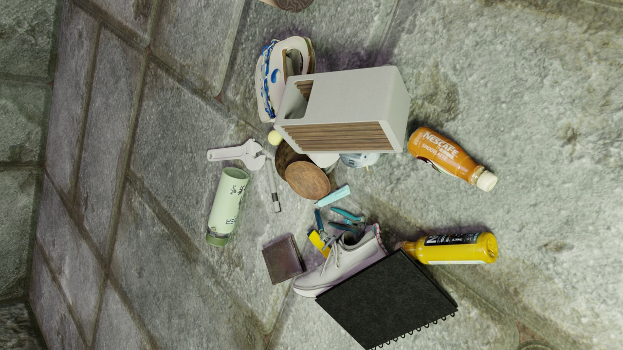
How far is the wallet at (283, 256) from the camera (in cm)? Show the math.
Edges: (275, 241), (290, 279)
Physical size across the line of sight ≈ 10.2 cm
Size in the image = √((290 − 275)² + (279 − 241)²) = 41 px
Focal length ≈ 450 px
Depth = focal length × physical size / size in the image = 450 × 10.2 / 41 = 112.0 cm
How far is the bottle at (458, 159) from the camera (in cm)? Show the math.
Edges: (410, 135), (494, 185)
Physical size across the line of sight ≈ 17.3 cm
Size in the image = √((494 − 410)² + (185 − 135)²) = 98 px
Depth = focal length × physical size / size in the image = 450 × 17.3 / 98 = 79.4 cm
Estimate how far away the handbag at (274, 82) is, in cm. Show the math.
Edges: (312, 42), (257, 108)
Physical size across the line of sight ≈ 19.8 cm
Size in the image = √((312 − 257)² + (108 − 42)²) = 86 px
Depth = focal length × physical size / size in the image = 450 × 19.8 / 86 = 103.6 cm
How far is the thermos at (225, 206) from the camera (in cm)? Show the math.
Edges: (237, 167), (214, 246)
Physical size across the line of sight ≈ 23.3 cm
Size in the image = √((237 − 214)² + (246 − 167)²) = 82 px
Depth = focal length × physical size / size in the image = 450 × 23.3 / 82 = 127.9 cm
